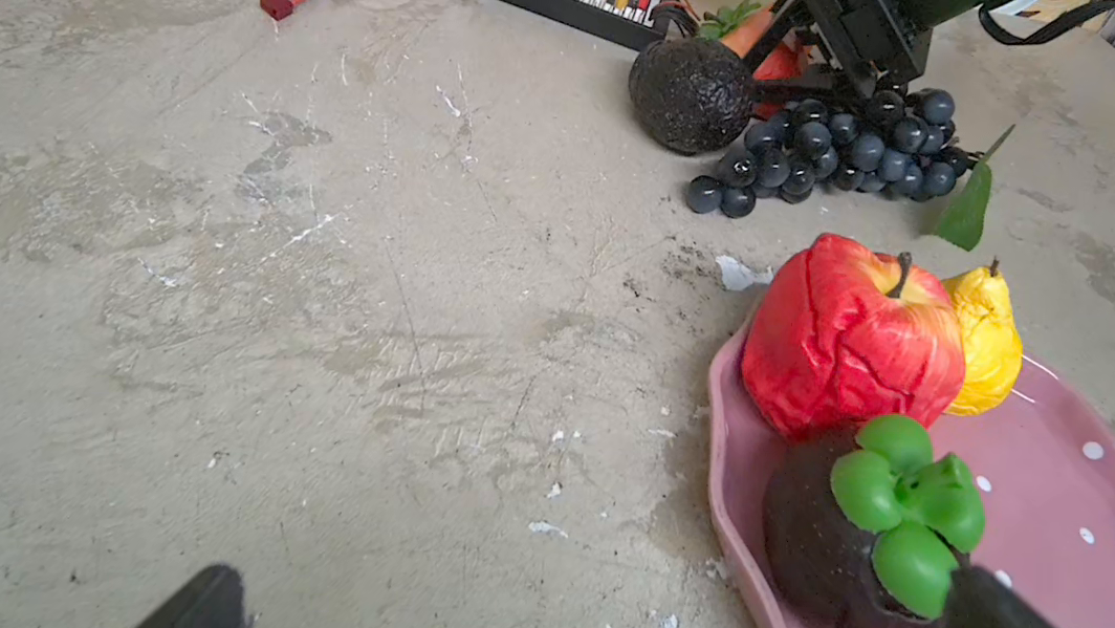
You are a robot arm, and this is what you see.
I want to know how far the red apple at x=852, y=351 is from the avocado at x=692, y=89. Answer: 166 mm
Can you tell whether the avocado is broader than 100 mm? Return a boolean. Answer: false
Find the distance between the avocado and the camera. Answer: 360 mm
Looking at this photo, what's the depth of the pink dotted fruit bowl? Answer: 277 mm
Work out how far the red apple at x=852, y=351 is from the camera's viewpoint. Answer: 232 mm
